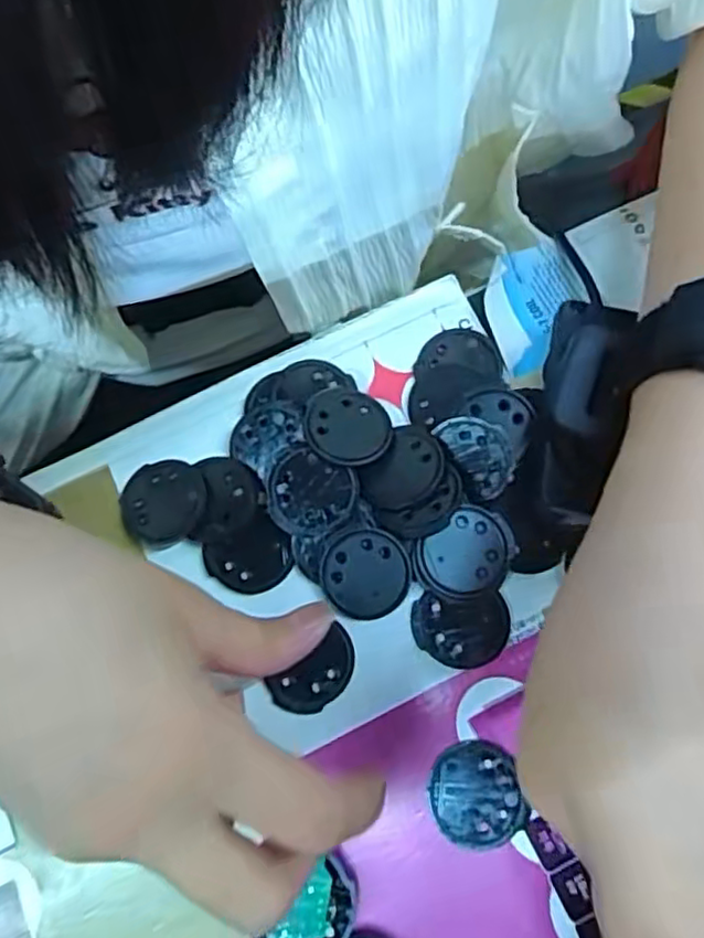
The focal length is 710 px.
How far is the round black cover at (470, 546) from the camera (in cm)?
23.1
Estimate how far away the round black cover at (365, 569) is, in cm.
23.1
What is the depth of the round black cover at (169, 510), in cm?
23.9
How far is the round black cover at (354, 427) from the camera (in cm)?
23.9
